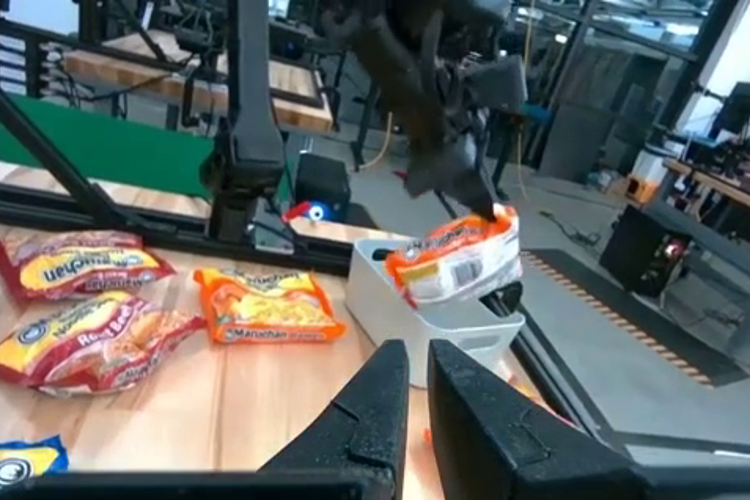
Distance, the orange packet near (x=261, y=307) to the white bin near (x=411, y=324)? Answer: 156 mm
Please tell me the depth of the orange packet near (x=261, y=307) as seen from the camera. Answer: 529 mm
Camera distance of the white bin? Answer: 497 mm
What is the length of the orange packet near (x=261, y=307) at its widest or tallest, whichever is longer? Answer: 136 mm
